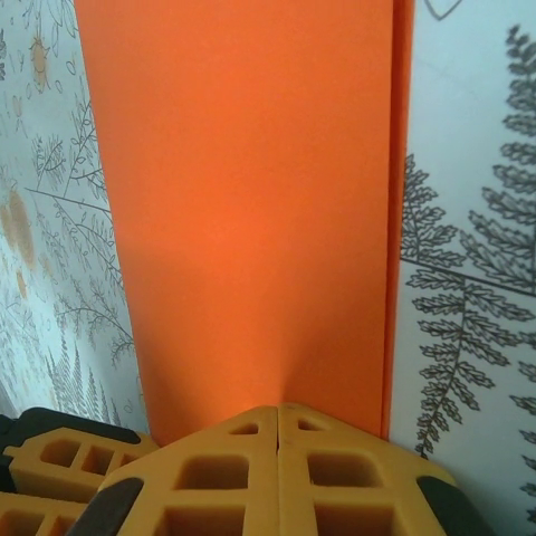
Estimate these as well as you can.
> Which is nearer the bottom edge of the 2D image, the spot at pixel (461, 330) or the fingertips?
The fingertips
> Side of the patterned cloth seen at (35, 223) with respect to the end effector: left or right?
Left
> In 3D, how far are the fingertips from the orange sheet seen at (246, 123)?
~0.062 m
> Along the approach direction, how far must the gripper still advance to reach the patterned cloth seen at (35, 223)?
~0.140 m
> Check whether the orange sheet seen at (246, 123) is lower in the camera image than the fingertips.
No
